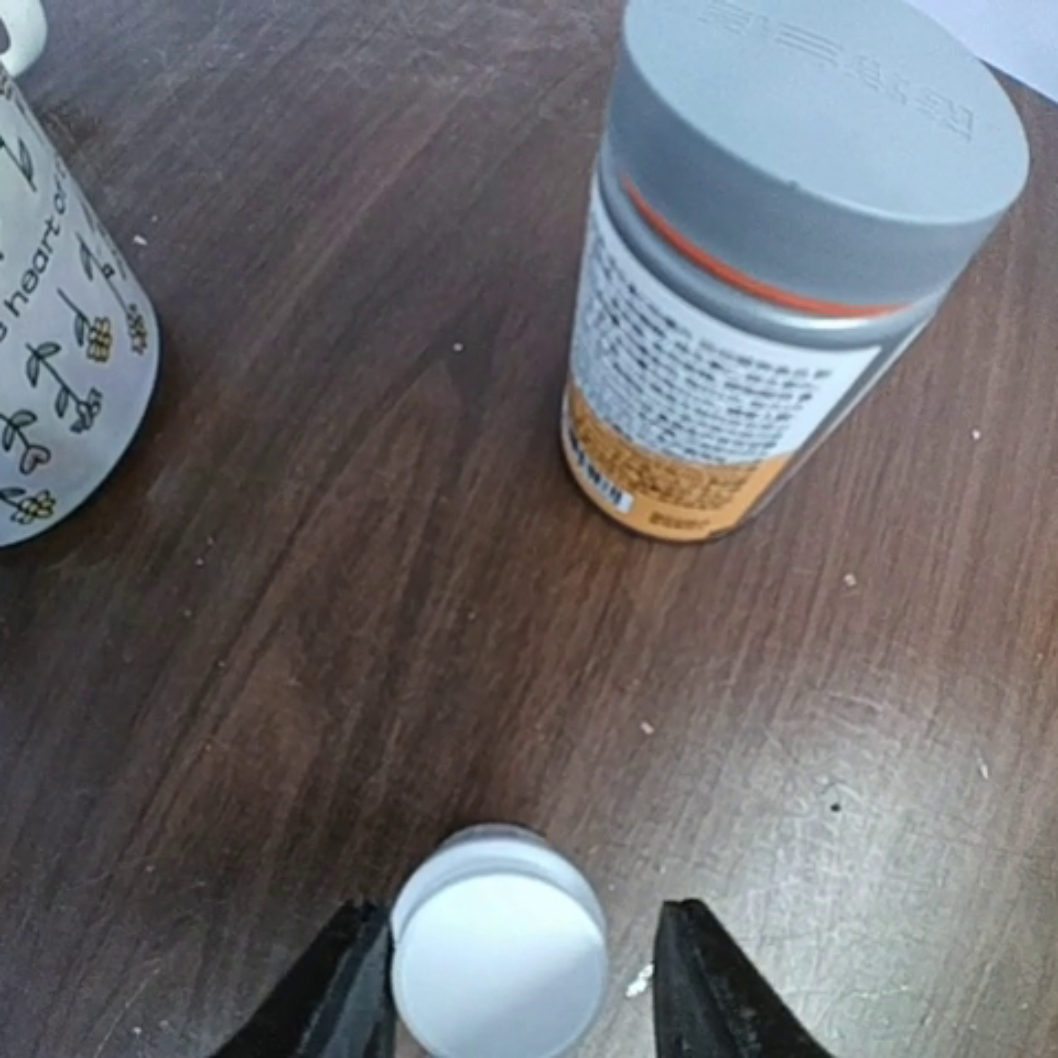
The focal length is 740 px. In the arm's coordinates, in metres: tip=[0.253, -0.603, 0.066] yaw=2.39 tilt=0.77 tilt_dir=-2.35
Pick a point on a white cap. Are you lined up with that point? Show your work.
White cap: at (501, 926)
Where the gripper would land if lowered straight down: (527, 936)
Gap right in the image: about -0.004 m
Gap up in the image: about 0.003 m
Image right, in the arm's axes = (cos(yaw), sin(yaw)) = (cos(2.39), sin(2.39)) = (-0.731, 0.683)
Image up, in the arm's axes = (-sin(yaw), cos(yaw)) = (-0.683, -0.731)
Move = gap right * image right + gap up * image up = -0.004 * (-0.731, 0.683) + 0.003 * (-0.683, -0.731) = (0.001, -0.005) m
Target = tip + move = (0.253, -0.603) + (0.001, -0.005) = (0.254, -0.608) m
Length of the move = sqrt(0.001^2 + (-0.005)^2) = 0.005 m
Lined up (within 0.02 m)? 0.005 < 0.02, so yes
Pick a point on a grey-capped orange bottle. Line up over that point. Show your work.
Grey-capped orange bottle: at (814, 159)
Where the gripper would land if lowered straight down: (527, 936)
Gap right in the image: about 0.026 m
Gap up in the image: about 0.076 m
Image right, in the arm's axes = (cos(yaw), sin(yaw)) = (cos(2.39), sin(2.39)) = (-0.731, 0.683)
Image up, in the arm's axes = (-sin(yaw), cos(yaw)) = (-0.683, -0.731)
Move = gap right * image right + gap up * image up = 0.026 * (-0.731, 0.683) + 0.076 * (-0.683, -0.731) = (-0.071, -0.038) m
Target = tip + move = (0.253, -0.603) + (-0.071, -0.038) = (0.182, -0.641) m
Length of the move = sqrt((-0.071)^2 + (-0.038)^2) = 0.081 m
Lined up to begin with (within 0.02 m)? 0.081 >= 0.02, so no
